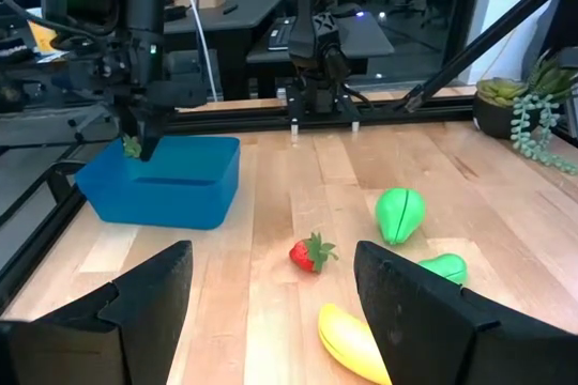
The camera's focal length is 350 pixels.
Scanning the photo from top to bottom, do you reach the banana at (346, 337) after the small red toy strawberry at (310, 251)?

yes

Ranking the objects by how close they appear to the image's bottom edge, closest first, does the small red toy strawberry at (310, 251) rank above the banana?

no

